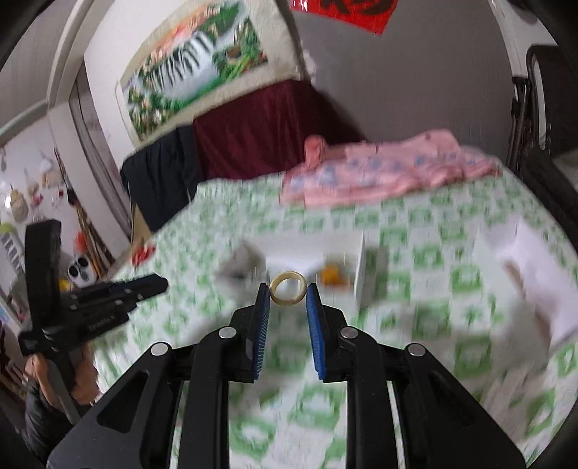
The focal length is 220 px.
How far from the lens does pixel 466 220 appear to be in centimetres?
26.5

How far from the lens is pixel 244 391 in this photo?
0.180 metres

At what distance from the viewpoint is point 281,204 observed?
48.8 cm

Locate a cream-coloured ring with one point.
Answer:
(288, 289)

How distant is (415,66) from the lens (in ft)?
1.504

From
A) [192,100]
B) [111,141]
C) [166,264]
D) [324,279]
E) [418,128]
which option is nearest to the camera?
[324,279]

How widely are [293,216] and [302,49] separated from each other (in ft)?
2.045

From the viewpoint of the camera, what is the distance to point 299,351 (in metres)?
0.206

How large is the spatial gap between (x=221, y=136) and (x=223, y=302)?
58.1 cm

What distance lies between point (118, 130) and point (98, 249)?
5.308 ft

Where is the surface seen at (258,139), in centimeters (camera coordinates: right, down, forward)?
(-8.8, -29.5, 62.7)

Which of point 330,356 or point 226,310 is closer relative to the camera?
point 330,356

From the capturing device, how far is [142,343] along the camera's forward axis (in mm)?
261

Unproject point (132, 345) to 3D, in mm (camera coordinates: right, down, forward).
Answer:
(-249, 174, 261)

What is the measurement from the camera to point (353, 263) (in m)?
0.274

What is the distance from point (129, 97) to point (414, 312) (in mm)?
1597

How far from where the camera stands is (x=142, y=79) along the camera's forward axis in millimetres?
784

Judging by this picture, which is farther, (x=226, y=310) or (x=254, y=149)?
(x=254, y=149)
